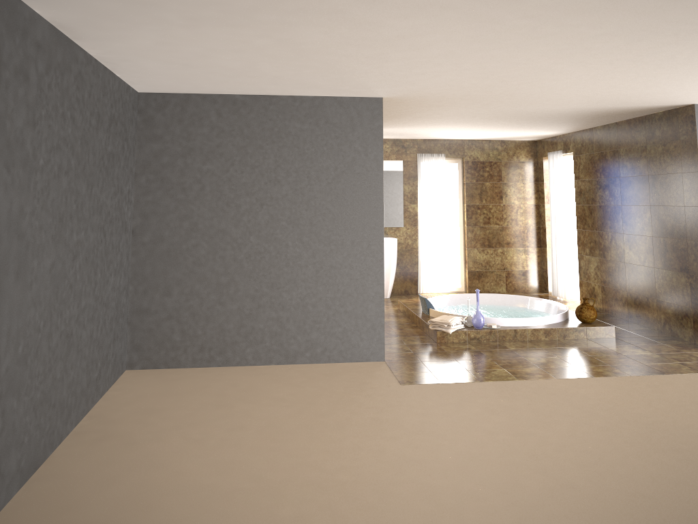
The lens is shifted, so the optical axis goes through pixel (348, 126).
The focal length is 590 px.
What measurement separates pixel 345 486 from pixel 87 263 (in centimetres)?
227

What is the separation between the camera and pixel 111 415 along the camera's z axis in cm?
411

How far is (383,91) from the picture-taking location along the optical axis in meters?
5.48

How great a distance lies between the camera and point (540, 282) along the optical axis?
31.8ft

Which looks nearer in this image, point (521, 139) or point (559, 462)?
point (559, 462)

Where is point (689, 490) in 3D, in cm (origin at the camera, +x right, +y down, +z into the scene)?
(176, 188, 305)

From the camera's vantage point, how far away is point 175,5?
307 centimetres

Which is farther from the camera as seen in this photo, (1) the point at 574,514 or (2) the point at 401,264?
(2) the point at 401,264

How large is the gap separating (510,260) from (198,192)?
6.04m

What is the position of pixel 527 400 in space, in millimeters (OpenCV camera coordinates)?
(1342, 2057, 4418)

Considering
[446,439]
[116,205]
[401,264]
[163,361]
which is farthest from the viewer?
[401,264]

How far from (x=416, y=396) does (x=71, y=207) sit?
287 centimetres

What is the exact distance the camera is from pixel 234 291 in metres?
5.42

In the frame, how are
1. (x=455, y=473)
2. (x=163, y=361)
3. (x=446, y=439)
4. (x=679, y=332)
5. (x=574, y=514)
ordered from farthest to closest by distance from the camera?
(x=679, y=332) > (x=163, y=361) > (x=446, y=439) > (x=455, y=473) > (x=574, y=514)

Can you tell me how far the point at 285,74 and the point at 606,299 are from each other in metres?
5.68

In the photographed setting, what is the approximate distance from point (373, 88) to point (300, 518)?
341cm

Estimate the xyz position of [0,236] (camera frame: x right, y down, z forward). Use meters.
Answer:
(-1.66, 0.52, 2.80)

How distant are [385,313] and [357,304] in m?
2.47

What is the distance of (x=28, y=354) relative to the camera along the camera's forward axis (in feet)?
10.3

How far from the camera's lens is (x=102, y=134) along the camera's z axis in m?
4.42

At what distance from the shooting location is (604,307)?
7.86m

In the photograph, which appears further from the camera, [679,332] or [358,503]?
[679,332]

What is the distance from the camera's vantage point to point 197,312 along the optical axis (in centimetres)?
535
